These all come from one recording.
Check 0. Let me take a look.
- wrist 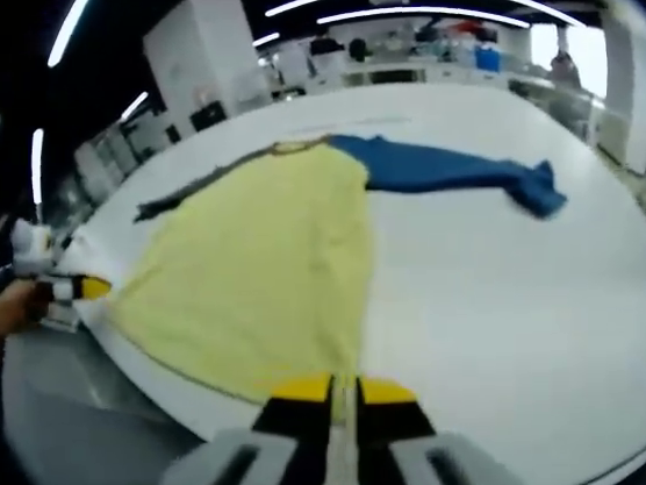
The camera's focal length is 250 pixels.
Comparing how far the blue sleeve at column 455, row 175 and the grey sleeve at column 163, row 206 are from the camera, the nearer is the blue sleeve.
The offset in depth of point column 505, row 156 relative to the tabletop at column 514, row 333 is 15.6 cm.
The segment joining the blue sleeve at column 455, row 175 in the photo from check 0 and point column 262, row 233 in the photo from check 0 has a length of 22.9 cm.
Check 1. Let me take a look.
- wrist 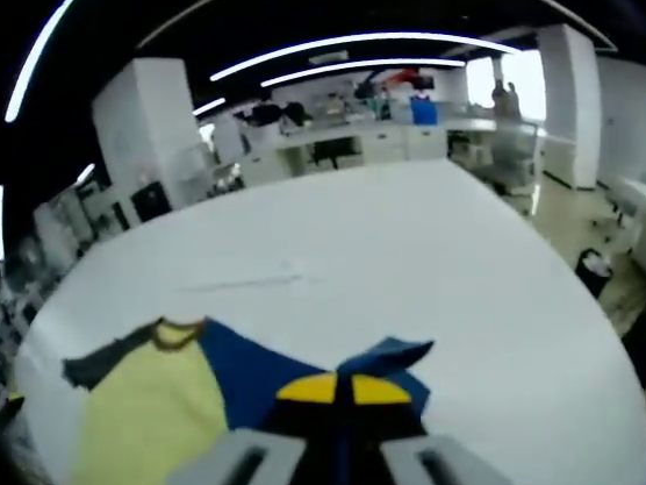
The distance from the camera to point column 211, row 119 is 507.5 cm.
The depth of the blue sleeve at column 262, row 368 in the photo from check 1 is 25.3 cm.
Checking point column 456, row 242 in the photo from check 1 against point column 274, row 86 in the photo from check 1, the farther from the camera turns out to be point column 274, row 86 in the photo from check 1.
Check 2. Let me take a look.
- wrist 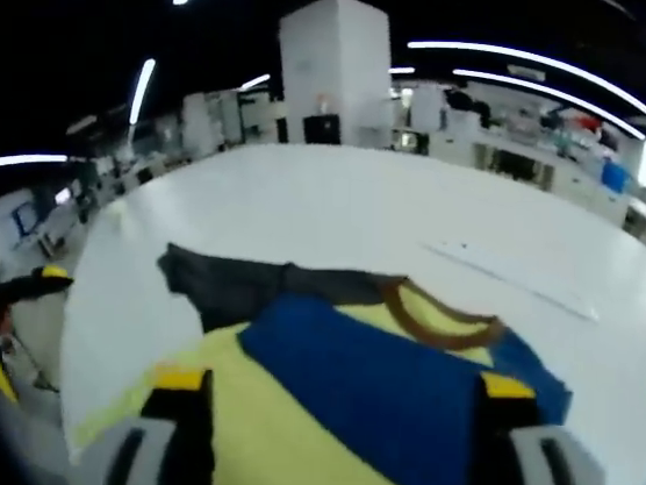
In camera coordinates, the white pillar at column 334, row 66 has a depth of 210.1 cm.
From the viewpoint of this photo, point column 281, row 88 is 262.4 cm away.
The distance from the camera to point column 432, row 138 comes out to 192.2 cm.
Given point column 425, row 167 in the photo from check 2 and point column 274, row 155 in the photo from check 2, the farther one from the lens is point column 274, row 155 in the photo from check 2.
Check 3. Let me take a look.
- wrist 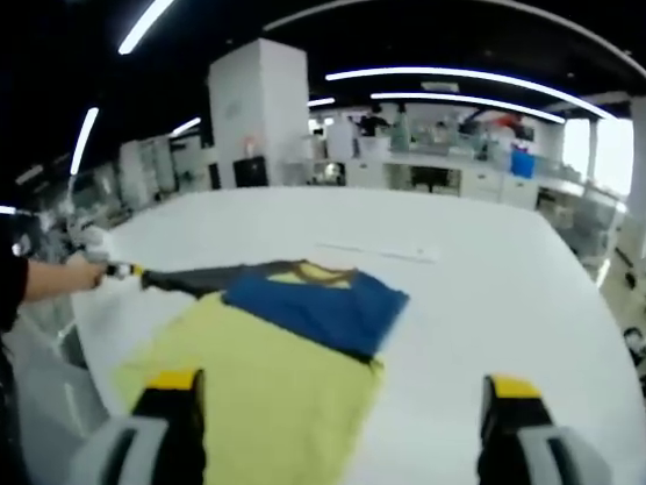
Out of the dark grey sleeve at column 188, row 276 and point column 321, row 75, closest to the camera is the dark grey sleeve at column 188, row 276.
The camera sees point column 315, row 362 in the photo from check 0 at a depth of 14.6 cm.
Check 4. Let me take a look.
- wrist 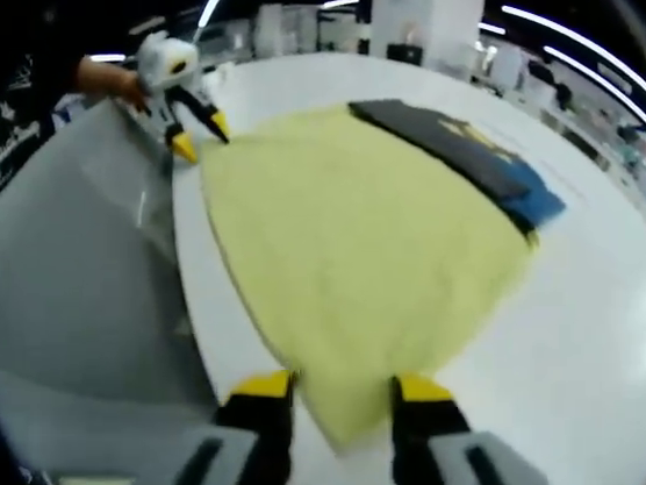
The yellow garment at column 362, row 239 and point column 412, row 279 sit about 4.6 cm from each other.
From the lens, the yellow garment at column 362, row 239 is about 17.5 cm away.
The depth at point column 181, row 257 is 16.9 cm.
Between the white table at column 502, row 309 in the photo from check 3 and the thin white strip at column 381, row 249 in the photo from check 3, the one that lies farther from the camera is the thin white strip.
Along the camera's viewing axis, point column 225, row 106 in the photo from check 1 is 514.3 cm out.
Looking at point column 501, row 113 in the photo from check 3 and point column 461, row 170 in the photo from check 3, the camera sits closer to point column 461, row 170 in the photo from check 3.
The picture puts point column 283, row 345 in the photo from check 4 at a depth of 12.5 cm.
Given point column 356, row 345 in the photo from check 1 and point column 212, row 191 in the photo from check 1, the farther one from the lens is point column 212, row 191 in the photo from check 1.
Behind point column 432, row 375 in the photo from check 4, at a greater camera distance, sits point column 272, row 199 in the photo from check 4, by 10.1 cm.
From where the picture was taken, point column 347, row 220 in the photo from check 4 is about 18.9 cm away.
